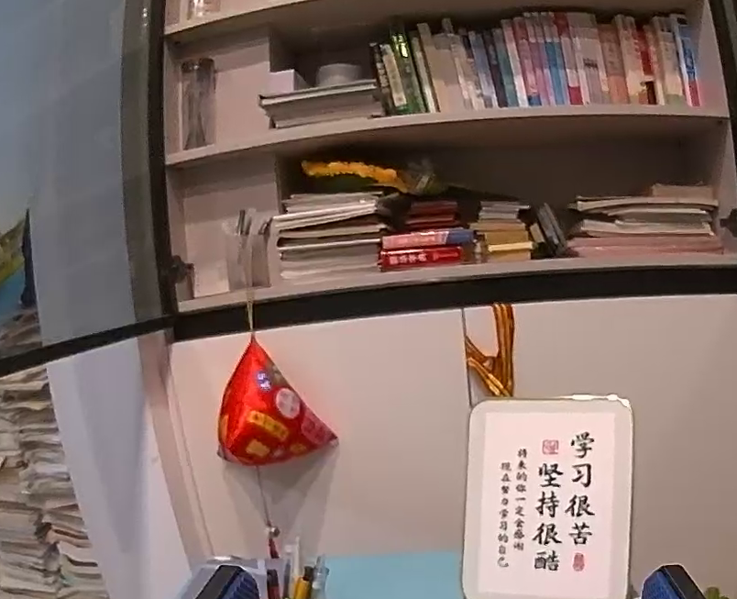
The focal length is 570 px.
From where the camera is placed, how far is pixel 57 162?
28.88 inches

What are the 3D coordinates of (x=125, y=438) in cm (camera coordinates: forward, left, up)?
(92.1, 44.0, -22.5)

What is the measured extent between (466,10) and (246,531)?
107.4 centimetres

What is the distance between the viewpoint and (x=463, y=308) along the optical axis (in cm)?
88.3

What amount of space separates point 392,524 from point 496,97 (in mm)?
804

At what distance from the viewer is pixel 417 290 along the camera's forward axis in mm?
912

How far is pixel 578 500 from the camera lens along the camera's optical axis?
550 mm

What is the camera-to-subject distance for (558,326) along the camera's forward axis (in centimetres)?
86.0

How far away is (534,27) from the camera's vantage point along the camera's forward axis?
97.8cm

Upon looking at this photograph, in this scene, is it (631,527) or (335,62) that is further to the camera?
(335,62)

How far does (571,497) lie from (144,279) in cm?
76.1

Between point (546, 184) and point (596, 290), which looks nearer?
point (596, 290)

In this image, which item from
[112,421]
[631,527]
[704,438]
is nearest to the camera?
[631,527]

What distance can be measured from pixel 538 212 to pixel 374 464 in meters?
0.562

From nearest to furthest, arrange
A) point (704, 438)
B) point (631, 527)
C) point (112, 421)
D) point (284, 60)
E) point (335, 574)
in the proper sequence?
point (631, 527) < point (335, 574) < point (704, 438) < point (112, 421) < point (284, 60)

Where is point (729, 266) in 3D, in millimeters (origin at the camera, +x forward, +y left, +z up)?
(830, -608, 84)

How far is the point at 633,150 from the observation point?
1.066 meters

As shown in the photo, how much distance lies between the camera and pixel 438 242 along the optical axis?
0.903 meters

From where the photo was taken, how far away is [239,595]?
100 millimetres

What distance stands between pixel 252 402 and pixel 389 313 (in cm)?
25.8

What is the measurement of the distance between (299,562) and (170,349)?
570mm

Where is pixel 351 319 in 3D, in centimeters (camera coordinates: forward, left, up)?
(91.2, 2.7, -3.2)

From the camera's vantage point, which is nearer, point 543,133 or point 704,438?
point 704,438
